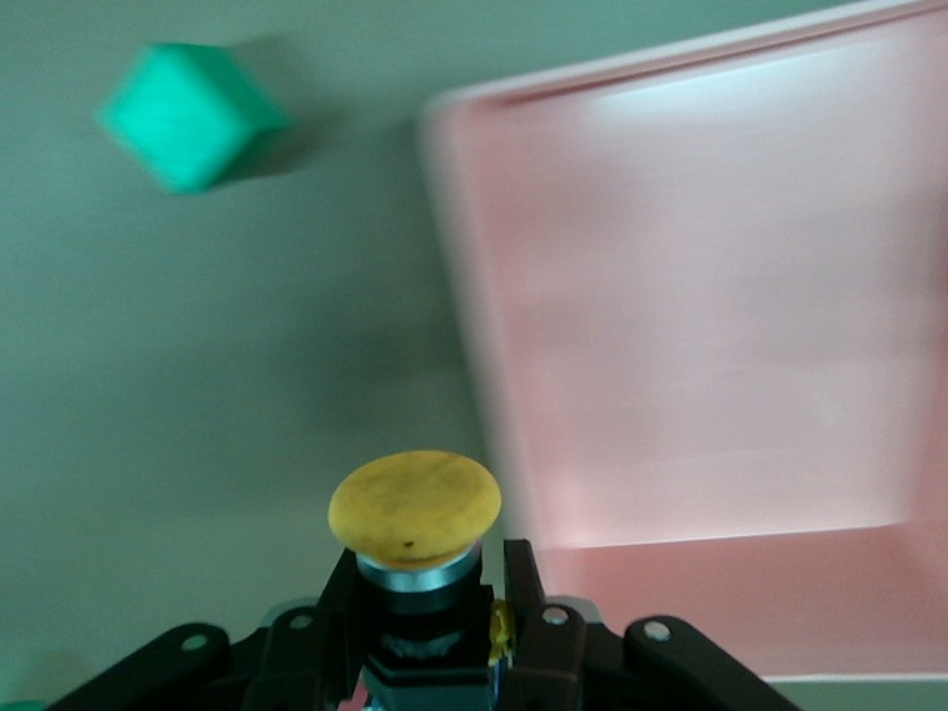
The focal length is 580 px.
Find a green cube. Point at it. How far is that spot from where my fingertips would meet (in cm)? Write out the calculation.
Where the fingertips would meet: at (440, 566), depth ~ 16.4 cm
Green cube: at (185, 111), depth ~ 26.1 cm
Forward = object depth - fingertip depth = 26.1 - 16.4 = 9.7 cm
Right of the fingertips ~ -12.3 cm
Down from the fingertips ~ -17.3 cm
Distance = sqrt(forward**2 + right**2 + down**2) = sqrt(9.7**2 + (-12.3)**2 + (-17.3)**2) = 23.3 cm
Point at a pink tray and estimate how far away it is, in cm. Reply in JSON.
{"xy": [696, 230], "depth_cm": 30.2}
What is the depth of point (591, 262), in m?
0.317
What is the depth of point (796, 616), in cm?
33.4
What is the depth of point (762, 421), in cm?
34.8
